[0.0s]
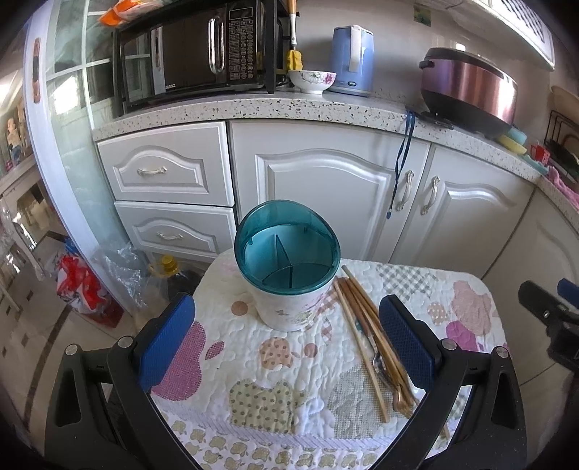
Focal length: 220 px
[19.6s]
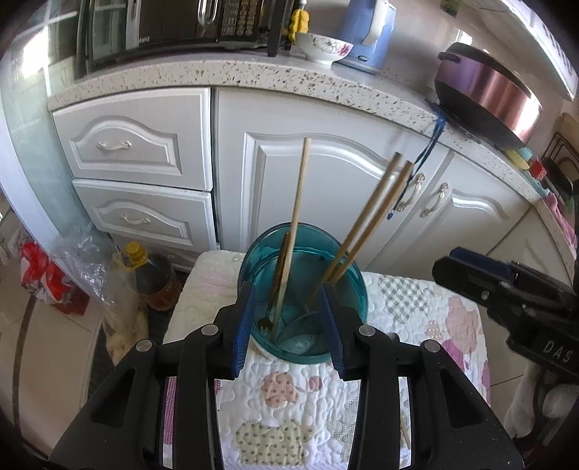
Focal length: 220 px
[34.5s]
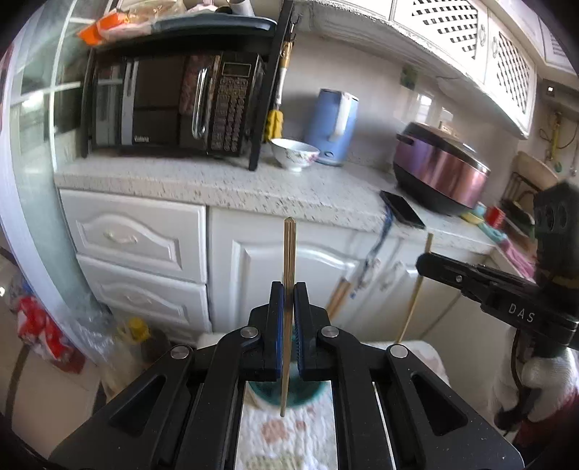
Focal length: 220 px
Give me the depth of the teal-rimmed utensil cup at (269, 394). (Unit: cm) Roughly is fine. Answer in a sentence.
I'd say 24cm.
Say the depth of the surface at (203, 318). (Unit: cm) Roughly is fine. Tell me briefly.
59cm, roughly.
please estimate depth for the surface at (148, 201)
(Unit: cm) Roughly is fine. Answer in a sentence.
It's about 40cm away.
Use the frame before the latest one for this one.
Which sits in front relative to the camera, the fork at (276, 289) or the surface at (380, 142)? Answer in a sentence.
That's the fork at (276, 289).
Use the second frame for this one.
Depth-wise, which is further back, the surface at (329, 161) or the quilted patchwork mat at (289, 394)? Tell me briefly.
Looks like the surface at (329, 161).
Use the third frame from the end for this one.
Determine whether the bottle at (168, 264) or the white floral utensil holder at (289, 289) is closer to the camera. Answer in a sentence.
Pretty sure it's the white floral utensil holder.
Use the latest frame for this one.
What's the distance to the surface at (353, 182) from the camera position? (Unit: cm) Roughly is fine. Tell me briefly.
Around 60cm.
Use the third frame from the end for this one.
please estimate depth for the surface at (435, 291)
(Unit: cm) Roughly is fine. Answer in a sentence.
It's 34cm away.
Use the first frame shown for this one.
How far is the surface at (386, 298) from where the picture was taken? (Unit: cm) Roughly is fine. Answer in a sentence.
The camera is 10cm from the surface at (386, 298).
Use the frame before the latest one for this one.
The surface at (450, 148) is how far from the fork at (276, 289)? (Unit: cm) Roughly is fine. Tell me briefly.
Close to 40cm.
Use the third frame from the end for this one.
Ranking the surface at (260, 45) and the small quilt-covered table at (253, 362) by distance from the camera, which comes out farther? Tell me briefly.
The surface at (260, 45).
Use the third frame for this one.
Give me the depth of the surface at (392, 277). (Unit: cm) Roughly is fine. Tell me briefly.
Somewhere near 57cm.
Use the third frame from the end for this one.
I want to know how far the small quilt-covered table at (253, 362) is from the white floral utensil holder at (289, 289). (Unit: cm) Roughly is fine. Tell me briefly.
Roughly 13cm in a straight line.
